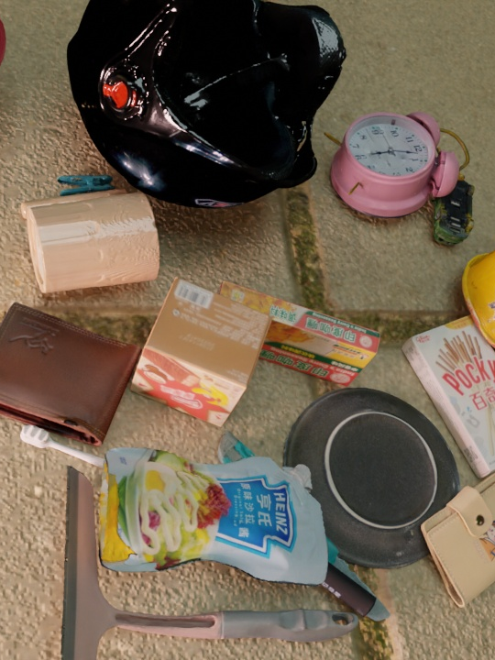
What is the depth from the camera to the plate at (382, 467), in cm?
78.9
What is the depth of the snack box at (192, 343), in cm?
74.8
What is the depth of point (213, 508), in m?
0.67
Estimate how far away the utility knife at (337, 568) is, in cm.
74.3
